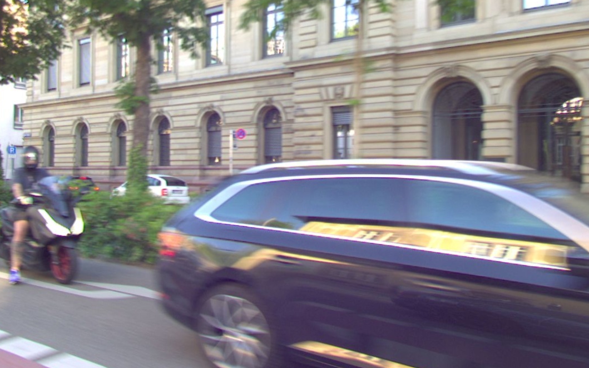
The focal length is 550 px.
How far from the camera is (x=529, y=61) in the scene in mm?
17288

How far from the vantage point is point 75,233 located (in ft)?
22.5

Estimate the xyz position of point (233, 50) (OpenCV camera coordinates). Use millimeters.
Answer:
(-2784, -5984, 25080)

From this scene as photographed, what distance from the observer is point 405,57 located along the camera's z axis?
19448 millimetres

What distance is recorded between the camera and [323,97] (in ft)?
69.1

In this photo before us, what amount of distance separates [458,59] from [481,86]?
12.0ft

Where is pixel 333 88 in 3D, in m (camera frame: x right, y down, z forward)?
(1.48, -3.53, 20.84)

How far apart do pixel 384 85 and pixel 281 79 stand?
5.33 meters

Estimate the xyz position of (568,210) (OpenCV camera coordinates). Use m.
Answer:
(1.32, 0.12, 2.77)

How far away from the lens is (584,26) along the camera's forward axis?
16148 millimetres

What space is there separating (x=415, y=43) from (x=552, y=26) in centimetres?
442

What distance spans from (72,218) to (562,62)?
1515 centimetres

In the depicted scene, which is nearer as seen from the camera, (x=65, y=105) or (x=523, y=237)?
(x=523, y=237)

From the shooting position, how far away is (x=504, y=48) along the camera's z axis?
17672mm

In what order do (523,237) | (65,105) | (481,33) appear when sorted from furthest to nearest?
(65,105) → (481,33) → (523,237)

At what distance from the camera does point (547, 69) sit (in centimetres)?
1743

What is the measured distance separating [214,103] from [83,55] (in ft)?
37.4

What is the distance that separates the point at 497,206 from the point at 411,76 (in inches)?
646

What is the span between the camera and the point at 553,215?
2.86m

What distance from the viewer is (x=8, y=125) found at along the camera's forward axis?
46.1m

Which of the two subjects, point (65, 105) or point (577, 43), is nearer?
point (577, 43)

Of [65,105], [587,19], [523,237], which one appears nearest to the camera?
[523,237]

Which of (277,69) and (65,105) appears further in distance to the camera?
(65,105)
